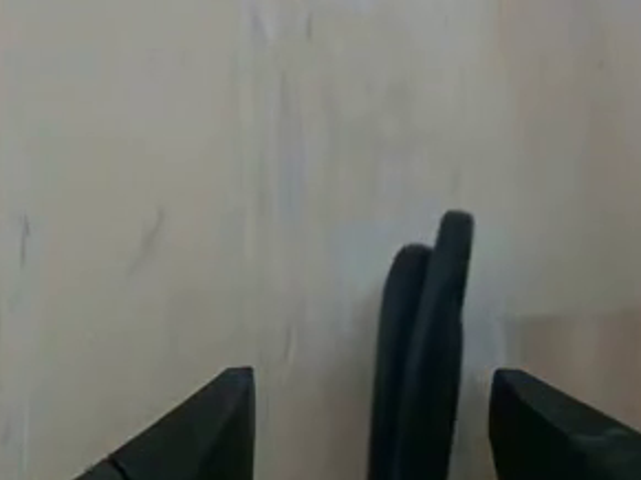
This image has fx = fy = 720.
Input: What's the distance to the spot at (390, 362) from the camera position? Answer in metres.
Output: About 0.121 m.
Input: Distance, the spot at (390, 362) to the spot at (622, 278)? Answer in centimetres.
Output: About 4.3 cm.
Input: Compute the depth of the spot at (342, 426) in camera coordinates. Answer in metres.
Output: About 0.121 m.
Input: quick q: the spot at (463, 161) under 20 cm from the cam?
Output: Yes.
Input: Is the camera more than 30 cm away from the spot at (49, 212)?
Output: No.
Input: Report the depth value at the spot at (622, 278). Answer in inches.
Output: About 4.9 in.
